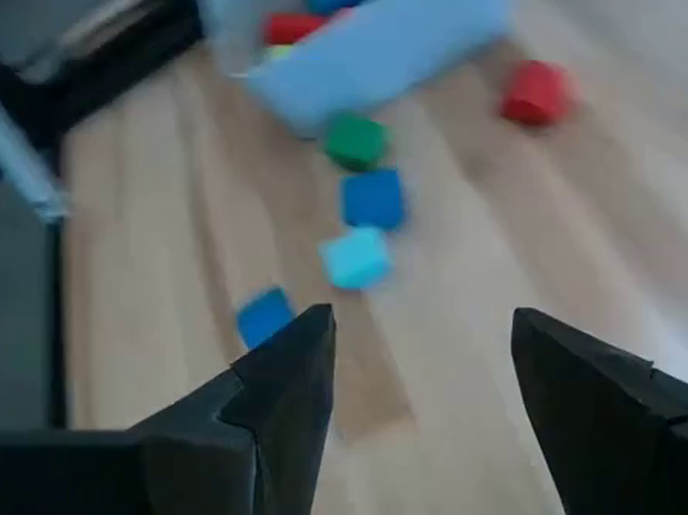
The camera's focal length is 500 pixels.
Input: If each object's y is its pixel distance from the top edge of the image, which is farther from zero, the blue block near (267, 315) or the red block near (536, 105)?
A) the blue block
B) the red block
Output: A) the blue block
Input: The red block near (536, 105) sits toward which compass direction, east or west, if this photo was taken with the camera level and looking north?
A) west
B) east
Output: B) east
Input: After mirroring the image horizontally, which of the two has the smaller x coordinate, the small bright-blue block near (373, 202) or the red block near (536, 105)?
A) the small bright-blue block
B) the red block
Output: B) the red block
